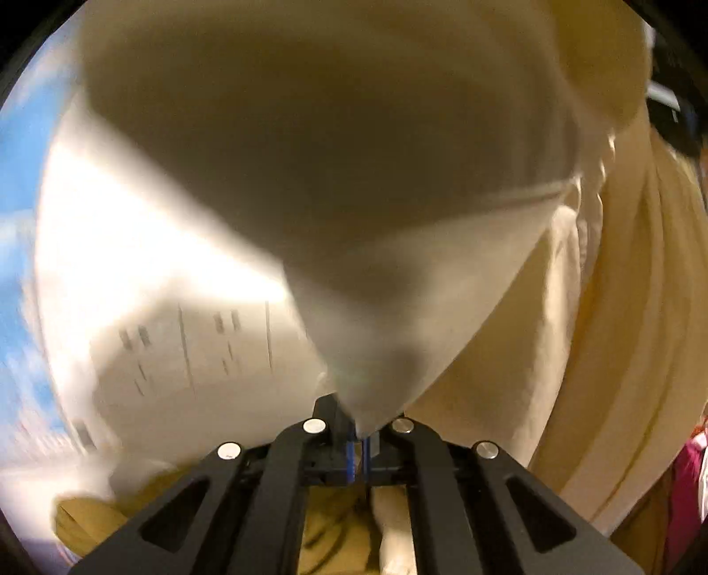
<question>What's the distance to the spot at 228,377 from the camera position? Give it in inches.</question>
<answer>6.0 inches.</answer>
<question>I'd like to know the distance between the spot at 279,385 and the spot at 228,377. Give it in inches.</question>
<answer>1.5 inches.</answer>
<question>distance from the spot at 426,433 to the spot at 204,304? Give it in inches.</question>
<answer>5.1 inches.</answer>
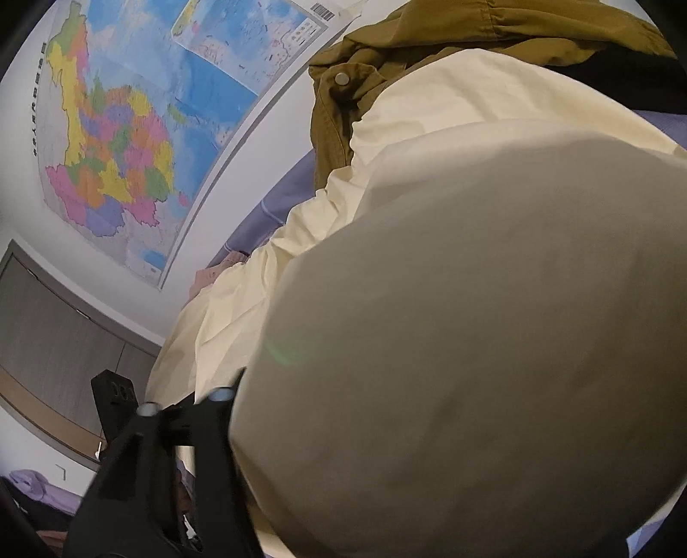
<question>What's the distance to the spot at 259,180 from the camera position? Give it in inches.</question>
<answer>17.8 inches.</answer>
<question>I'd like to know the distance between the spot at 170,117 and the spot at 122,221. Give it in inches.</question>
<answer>15.8 inches.</answer>
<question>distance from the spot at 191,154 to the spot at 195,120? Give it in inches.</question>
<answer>3.0 inches.</answer>
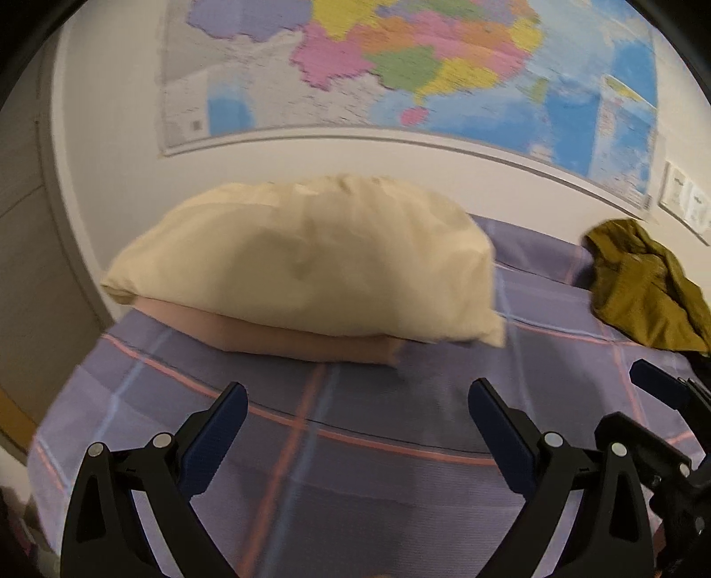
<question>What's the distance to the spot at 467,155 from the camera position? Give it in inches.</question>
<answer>12.2 inches.</answer>
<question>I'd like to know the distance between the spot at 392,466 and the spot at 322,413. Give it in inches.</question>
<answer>2.3 inches.</answer>
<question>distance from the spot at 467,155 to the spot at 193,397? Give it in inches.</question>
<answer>16.2 inches.</answer>
